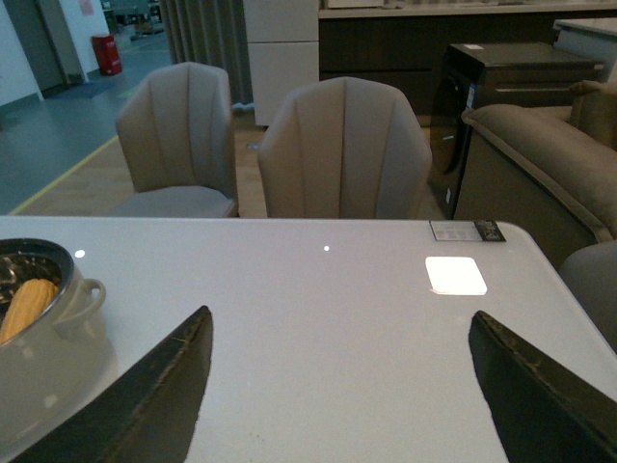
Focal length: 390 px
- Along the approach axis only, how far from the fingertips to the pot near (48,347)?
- 20.7 centimeters
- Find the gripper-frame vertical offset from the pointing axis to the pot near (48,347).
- down: 22.8 centimeters
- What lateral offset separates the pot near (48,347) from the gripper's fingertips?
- left: 27.9 centimeters
